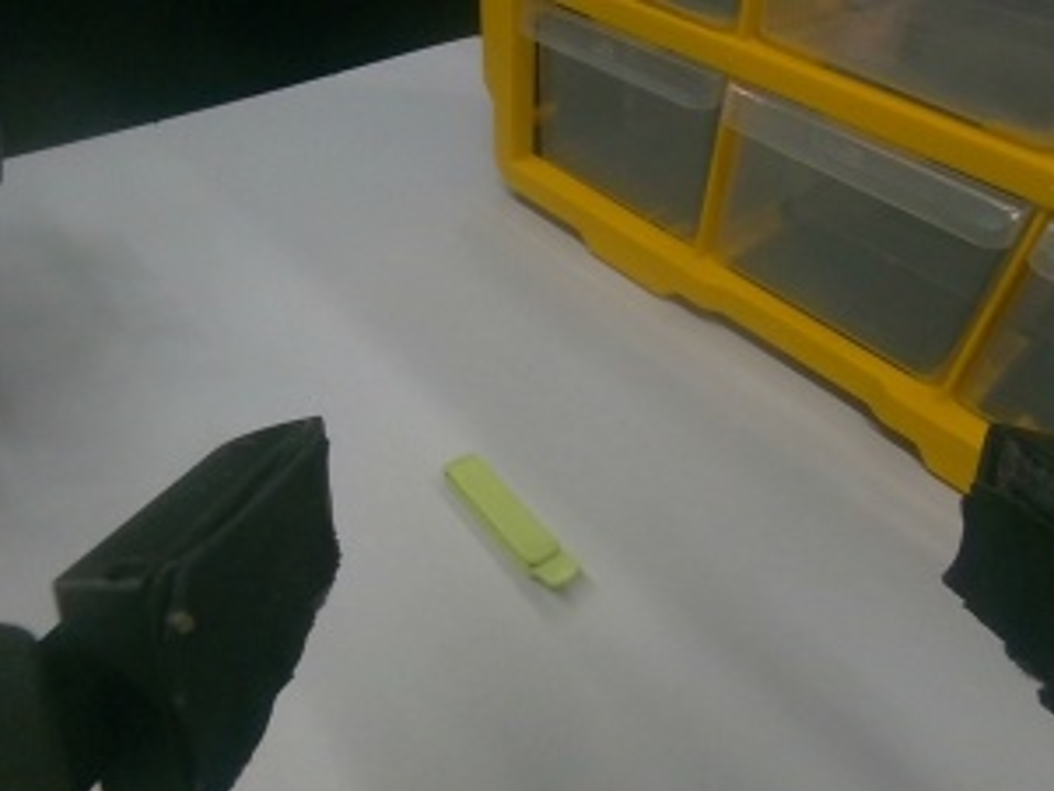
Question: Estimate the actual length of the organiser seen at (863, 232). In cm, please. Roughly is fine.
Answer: 11 centimetres end to end.

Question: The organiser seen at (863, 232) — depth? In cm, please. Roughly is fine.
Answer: I'd say 28 centimetres.

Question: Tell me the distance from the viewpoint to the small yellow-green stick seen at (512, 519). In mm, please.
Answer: 259 millimetres, roughly.

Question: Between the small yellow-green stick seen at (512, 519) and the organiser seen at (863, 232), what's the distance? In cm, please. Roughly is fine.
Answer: They're about 17 centimetres apart.

